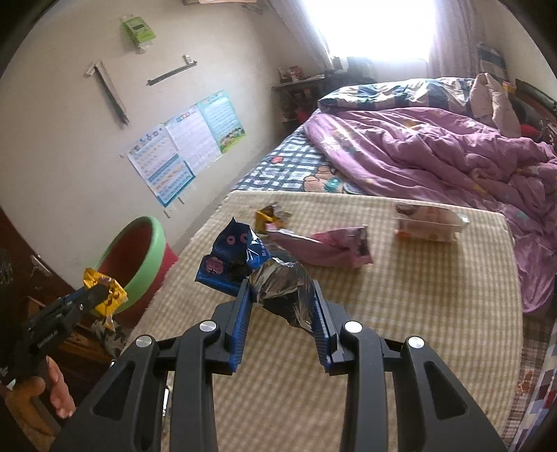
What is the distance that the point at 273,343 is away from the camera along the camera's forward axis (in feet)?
0.72

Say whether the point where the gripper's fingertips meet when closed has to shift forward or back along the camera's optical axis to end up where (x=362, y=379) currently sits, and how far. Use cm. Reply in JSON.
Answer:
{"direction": "back", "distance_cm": 8.1}

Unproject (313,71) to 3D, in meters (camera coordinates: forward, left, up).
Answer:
(2.184, -0.450, 2.138)

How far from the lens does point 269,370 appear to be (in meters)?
0.20

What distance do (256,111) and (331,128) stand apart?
1338 millimetres

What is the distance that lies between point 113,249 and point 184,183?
4.571 ft

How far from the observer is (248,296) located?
0.10 metres

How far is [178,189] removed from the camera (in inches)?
63.98

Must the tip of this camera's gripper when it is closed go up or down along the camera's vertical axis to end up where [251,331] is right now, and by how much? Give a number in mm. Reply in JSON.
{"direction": "down", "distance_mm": 79}

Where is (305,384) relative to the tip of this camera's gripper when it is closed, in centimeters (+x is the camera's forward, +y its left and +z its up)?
(4.8, -2.5, -11.5)

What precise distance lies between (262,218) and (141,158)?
148.9 cm

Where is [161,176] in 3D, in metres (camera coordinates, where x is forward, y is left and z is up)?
(1.469, 0.931, 0.456)

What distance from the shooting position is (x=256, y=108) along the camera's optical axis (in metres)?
2.16

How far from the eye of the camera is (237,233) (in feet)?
0.55

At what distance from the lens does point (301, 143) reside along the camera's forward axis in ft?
4.27

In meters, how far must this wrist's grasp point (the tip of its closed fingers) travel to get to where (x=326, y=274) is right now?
0.14

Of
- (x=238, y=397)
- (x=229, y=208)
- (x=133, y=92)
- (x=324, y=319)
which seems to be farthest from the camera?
(x=133, y=92)

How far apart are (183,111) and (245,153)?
86.0 centimetres

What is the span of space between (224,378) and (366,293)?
193 mm

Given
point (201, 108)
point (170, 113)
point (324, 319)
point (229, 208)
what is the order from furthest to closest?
point (201, 108) → point (170, 113) → point (229, 208) → point (324, 319)

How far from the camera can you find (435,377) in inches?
1.73

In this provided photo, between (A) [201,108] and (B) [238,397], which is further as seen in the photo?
(A) [201,108]

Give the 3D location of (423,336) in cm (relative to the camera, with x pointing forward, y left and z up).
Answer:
(16.8, -15.0, -10.6)

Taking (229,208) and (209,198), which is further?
(209,198)

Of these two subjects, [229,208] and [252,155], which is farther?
[252,155]

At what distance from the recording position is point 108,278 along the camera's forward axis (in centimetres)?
17.4

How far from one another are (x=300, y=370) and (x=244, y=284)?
146 millimetres
